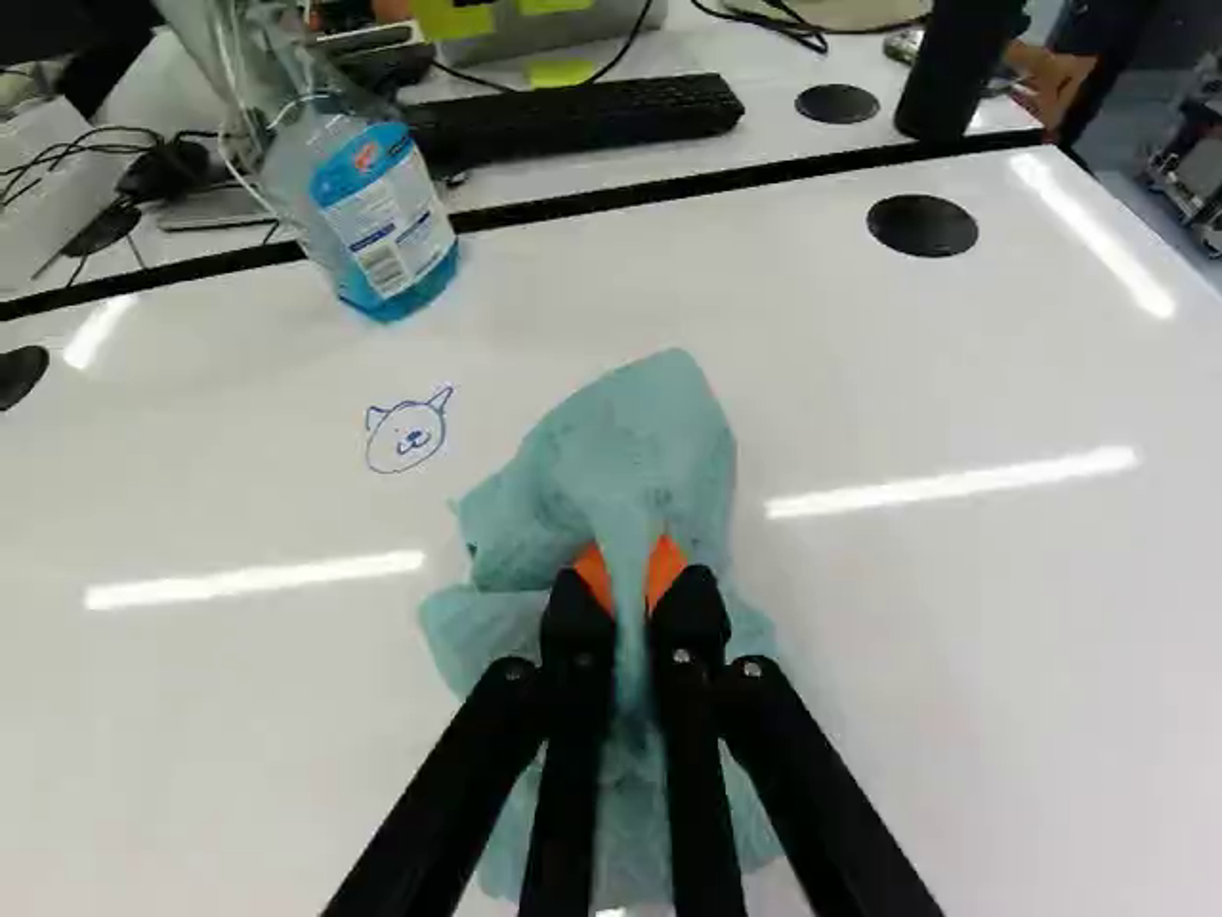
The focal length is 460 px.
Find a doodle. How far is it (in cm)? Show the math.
Location: (409, 430)
Opposite edges: (367, 444), (445, 423)
Apparent span = sqrt((445 - 367)^2 + (444 - 423)^2) = 81 px
Physical span: about 5.5 cm
Distance = focal length * physical span / apparent span = 460 * 5.5 / 81 = 31.2 cm
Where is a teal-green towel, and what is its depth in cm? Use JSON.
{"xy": [631, 463], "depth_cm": 15.1}
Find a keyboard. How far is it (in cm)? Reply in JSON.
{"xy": [625, 113], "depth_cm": 45.9}
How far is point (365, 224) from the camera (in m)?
0.319
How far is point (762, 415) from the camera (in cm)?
30.5
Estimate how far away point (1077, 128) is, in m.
1.590
